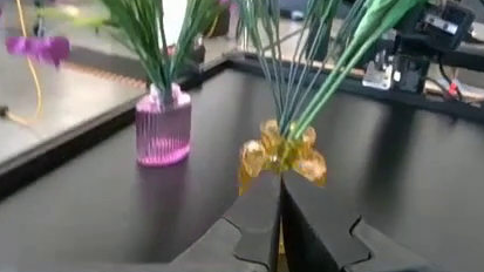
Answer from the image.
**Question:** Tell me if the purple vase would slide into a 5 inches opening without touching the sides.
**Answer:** Yes.

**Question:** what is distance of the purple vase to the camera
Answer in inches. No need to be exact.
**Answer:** 16 inches.

